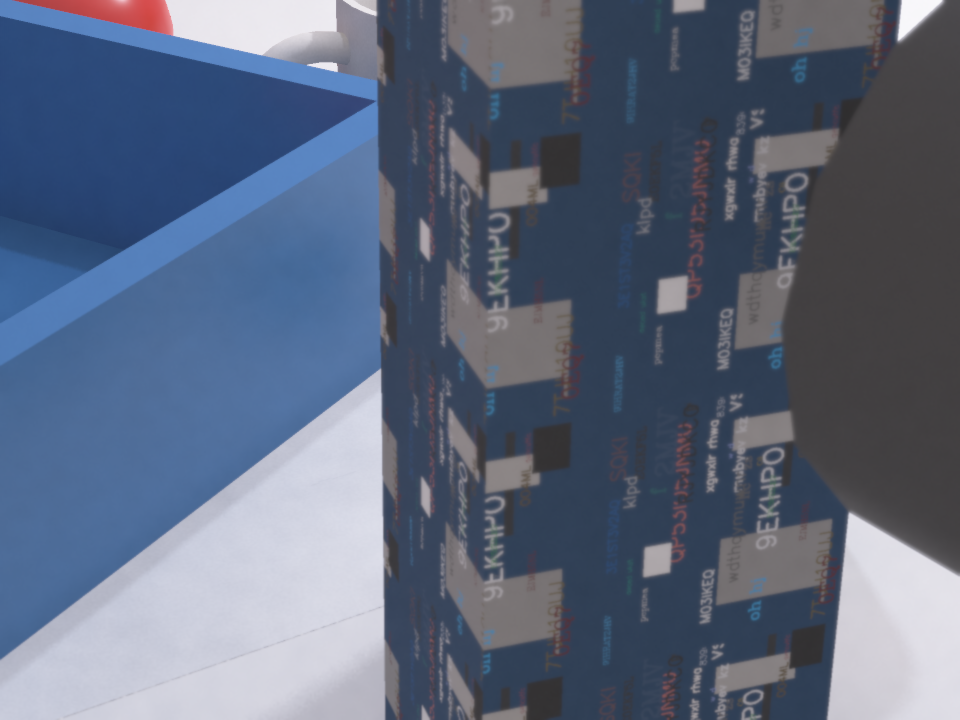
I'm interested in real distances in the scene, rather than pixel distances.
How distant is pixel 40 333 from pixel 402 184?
12.7 centimetres

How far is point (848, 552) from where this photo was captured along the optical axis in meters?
0.576

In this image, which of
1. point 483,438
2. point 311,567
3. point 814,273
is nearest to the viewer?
point 814,273

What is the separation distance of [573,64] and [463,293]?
0.051 meters

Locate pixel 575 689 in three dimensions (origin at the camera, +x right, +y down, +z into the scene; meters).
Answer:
(0.019, 0.064, 0.435)

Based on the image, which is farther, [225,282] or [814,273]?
[225,282]

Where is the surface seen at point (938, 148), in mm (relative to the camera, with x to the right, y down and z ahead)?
(60, -28, 293)

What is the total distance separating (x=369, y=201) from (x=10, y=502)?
15.8 centimetres

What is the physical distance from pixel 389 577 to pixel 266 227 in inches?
5.38

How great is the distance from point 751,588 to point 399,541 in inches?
3.09

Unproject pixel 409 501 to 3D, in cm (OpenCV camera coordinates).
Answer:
(-1.5, 2.9, 45.9)

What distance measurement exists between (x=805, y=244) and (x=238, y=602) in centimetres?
27.9

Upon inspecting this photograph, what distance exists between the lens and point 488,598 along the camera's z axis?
1.369 feet

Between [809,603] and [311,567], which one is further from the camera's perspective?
[311,567]

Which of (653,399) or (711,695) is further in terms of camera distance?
(711,695)

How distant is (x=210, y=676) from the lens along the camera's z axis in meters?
0.526

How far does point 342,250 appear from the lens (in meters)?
0.625

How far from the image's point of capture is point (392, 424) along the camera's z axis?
1.518ft

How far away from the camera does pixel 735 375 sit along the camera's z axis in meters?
0.413

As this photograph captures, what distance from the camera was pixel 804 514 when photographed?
43.4cm

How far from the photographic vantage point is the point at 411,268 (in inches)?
16.98

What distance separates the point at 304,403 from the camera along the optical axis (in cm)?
62.7

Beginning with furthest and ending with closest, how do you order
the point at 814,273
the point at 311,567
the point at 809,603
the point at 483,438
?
the point at 311,567 > the point at 809,603 > the point at 483,438 > the point at 814,273
